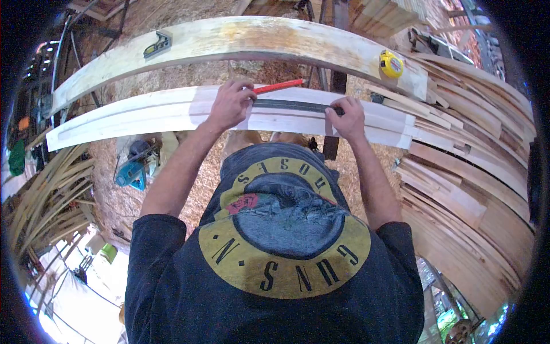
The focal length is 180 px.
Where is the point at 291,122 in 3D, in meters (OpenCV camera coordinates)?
(0.059, -0.171, 0.488)

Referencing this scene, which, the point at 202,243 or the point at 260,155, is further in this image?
the point at 260,155

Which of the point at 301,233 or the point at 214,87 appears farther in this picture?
the point at 214,87

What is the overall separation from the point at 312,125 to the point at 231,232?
41.0 cm

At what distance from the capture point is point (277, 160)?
0.295m

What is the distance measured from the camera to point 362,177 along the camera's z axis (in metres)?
0.410

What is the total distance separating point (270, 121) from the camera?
485 millimetres

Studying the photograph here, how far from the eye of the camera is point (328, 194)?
0.879 feet

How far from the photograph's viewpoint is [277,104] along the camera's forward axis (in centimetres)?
45.2

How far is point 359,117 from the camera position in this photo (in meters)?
0.402

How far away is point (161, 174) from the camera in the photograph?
292 mm

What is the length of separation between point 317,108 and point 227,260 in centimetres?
45.5

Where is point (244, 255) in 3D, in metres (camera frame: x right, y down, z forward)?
(-0.027, 0.074, 0.164)

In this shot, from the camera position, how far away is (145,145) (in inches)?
26.29

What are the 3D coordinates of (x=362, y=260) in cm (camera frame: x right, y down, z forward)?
(10.7, 9.3, 17.2)

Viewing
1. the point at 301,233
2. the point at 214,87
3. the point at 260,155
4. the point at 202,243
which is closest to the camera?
the point at 202,243

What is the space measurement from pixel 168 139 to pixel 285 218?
70.0 centimetres

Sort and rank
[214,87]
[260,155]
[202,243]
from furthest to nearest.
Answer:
[214,87], [260,155], [202,243]

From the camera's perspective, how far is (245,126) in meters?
0.492

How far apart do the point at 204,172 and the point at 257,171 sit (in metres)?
1.235

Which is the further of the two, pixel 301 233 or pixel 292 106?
pixel 292 106

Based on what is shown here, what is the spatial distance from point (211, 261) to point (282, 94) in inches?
17.33

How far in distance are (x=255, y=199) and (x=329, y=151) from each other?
420mm
